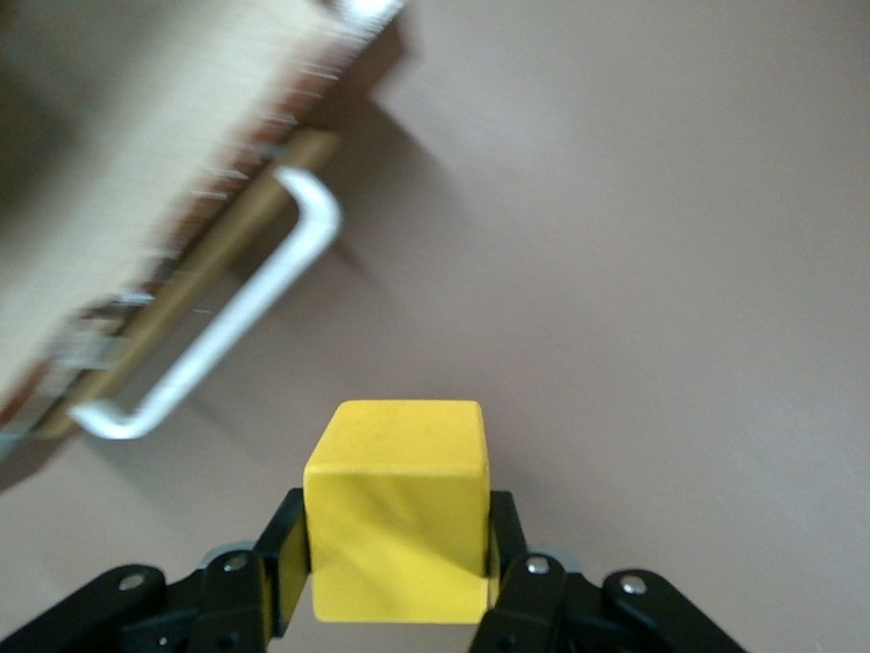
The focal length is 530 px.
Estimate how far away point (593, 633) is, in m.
0.103
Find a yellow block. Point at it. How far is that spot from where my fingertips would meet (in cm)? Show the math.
Where the fingertips would meet: pixel (403, 520), depth ≈ 16.4 cm
Yellow block: pixel (397, 510), depth ≈ 13.9 cm
Forward = object depth − fingertip depth = 13.9 − 16.4 = -2.5 cm
Right of the fingertips ≈ 0.0 cm
Down from the fingertips ≈ -1.2 cm
Distance = √(forward² + right² + down²) = √((-2.5)² + 0.0² + (-1.2)²) = 2.8 cm
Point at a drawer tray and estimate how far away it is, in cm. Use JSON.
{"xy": [124, 163], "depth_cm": 27.4}
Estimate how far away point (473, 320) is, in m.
0.397
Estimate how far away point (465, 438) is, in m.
0.157
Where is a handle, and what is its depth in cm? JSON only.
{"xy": [233, 328], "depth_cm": 23.2}
